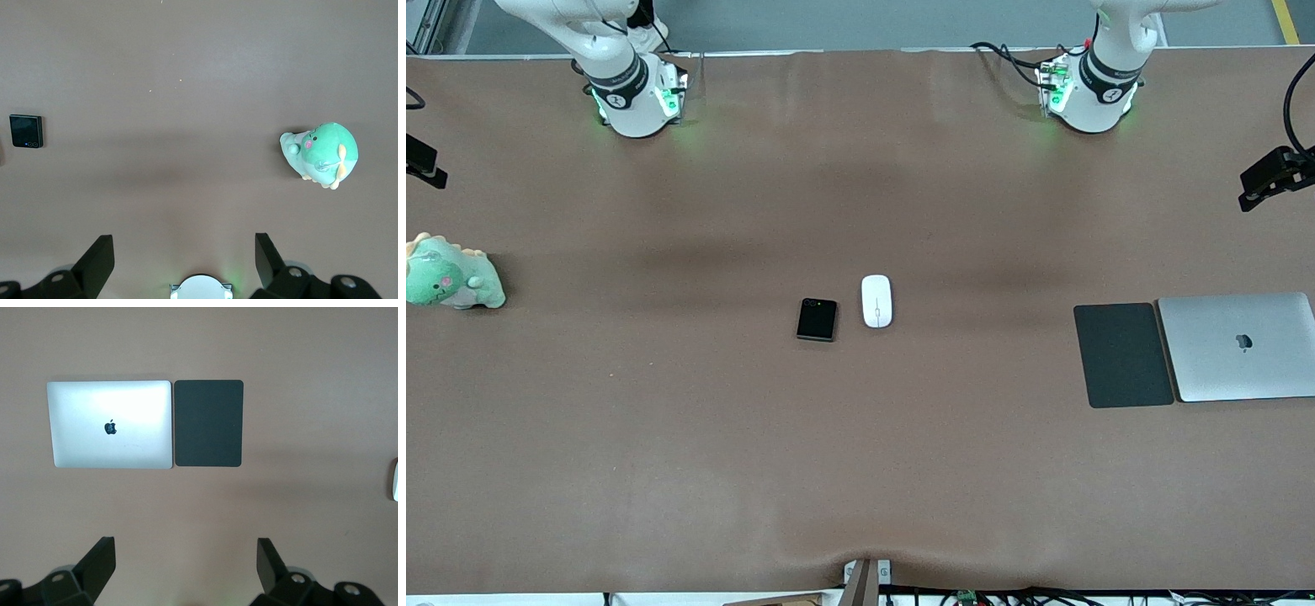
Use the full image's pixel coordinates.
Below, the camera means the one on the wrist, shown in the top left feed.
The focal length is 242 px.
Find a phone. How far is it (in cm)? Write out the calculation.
Location: (26, 131)
Edges: (10, 131), (42, 131)
Size in pixels = 42 - 10 = 32 px
Physical size ≈ 7.9 cm
Distance from the camera = focal length · physical size / size in pixels = 242 · 7.9 / 32 = 59.7 cm
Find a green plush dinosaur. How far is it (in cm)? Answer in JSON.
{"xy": [323, 154], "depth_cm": 45.3}
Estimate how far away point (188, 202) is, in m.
0.669
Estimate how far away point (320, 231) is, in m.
0.682
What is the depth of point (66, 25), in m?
0.565
